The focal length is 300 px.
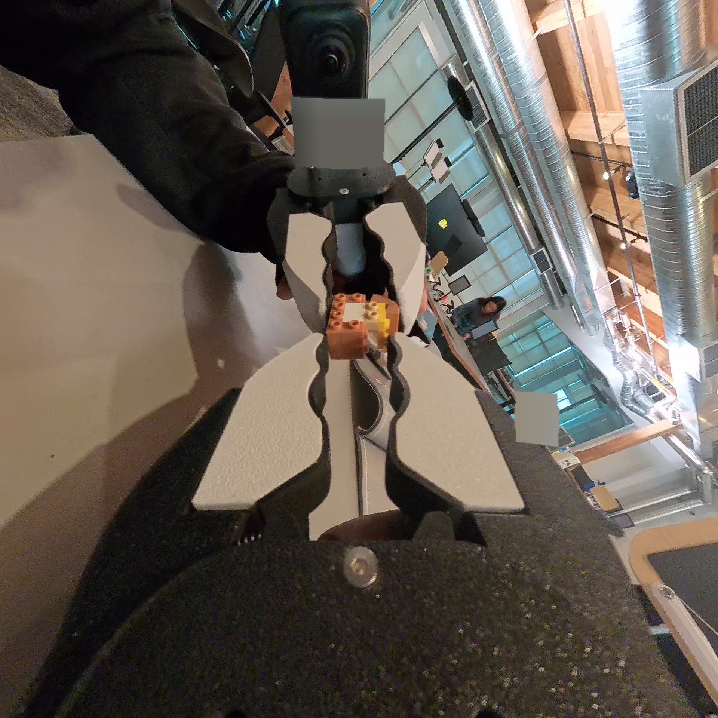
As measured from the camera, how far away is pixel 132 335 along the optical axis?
177 mm

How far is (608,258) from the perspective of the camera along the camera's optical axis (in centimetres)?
482.7

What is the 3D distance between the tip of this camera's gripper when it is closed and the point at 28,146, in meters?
0.25

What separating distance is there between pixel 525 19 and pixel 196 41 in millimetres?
4700

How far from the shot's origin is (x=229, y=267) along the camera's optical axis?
0.29 meters

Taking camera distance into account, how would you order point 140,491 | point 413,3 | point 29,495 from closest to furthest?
point 140,491, point 29,495, point 413,3

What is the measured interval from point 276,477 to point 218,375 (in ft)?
0.54

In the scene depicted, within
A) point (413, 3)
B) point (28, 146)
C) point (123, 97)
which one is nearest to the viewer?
point (28, 146)

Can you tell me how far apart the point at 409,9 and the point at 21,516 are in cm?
663.4

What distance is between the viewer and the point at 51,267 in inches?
6.35

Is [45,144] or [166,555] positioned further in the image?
[45,144]

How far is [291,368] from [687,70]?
3219mm

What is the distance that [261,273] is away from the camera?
1.104ft

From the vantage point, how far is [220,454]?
0.07 m

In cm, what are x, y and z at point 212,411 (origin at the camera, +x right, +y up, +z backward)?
(-4.1, -1.5, -8.5)

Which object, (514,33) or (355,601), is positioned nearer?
(355,601)

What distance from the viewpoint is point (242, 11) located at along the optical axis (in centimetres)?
183.3

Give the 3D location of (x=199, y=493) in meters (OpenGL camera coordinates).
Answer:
(-0.034, -0.029, -0.064)

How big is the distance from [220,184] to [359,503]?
11.54 inches

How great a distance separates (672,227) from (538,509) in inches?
148.70

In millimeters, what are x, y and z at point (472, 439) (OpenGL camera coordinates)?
(29, -21, -78)

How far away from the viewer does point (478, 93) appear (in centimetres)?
437.2

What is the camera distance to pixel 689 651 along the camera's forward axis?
327mm

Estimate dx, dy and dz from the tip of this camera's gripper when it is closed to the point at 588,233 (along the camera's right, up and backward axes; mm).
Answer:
(3479, 1890, -4416)

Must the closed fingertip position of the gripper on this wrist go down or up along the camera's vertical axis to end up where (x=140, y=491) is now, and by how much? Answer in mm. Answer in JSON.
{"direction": "down", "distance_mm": 38}

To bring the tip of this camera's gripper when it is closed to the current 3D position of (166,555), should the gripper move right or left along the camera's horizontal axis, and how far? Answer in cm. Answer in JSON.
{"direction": "left", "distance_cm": 3.4}
